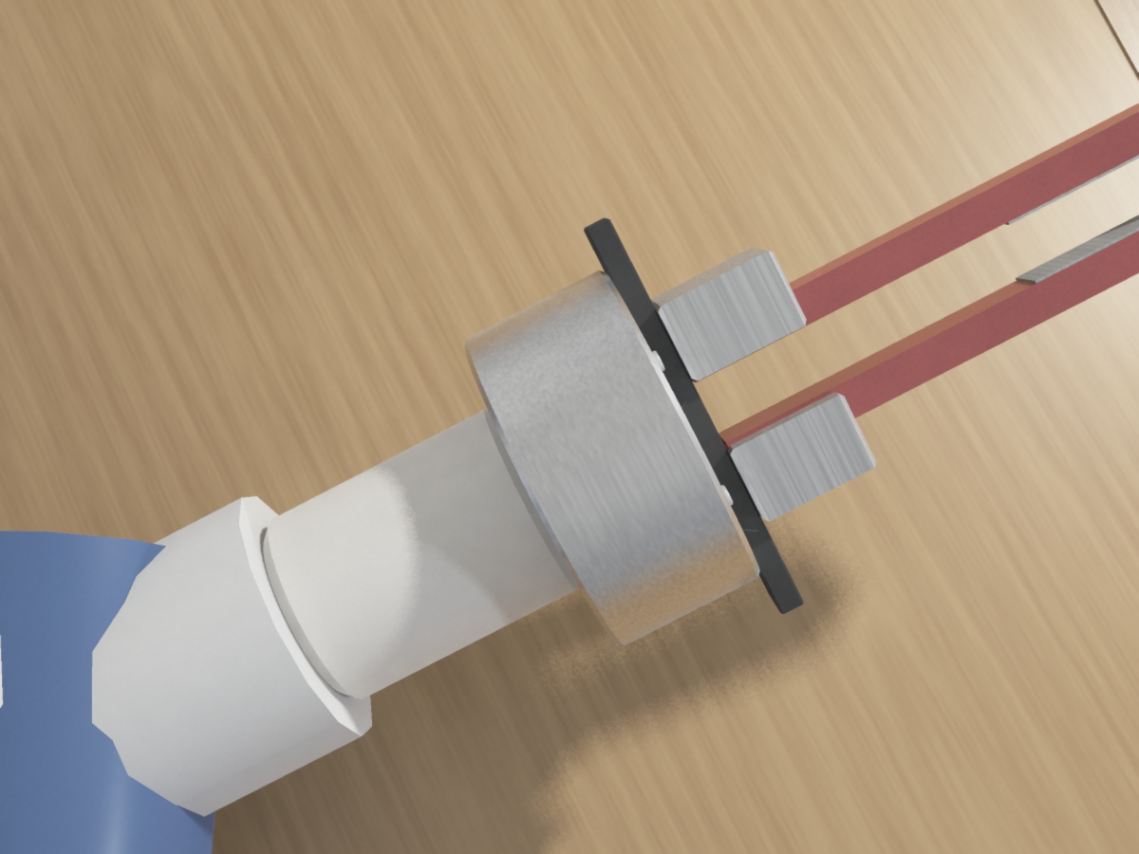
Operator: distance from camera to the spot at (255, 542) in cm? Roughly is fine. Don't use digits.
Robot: thirty-five centimetres
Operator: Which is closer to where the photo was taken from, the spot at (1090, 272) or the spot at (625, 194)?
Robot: the spot at (1090, 272)
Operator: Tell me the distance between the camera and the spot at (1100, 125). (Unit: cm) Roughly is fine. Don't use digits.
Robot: thirty-six centimetres
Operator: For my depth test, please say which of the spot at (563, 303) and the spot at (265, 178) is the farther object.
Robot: the spot at (265, 178)
